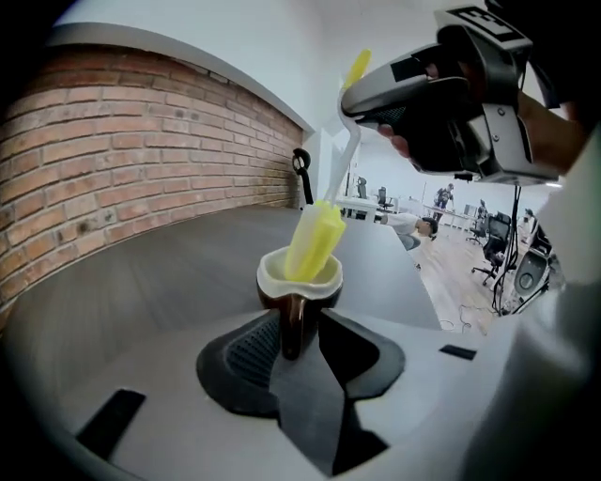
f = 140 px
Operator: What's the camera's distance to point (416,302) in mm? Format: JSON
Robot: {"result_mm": 183}
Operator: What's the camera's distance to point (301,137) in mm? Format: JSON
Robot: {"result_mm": 1215}
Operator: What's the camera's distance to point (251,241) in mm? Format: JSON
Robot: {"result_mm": 356}
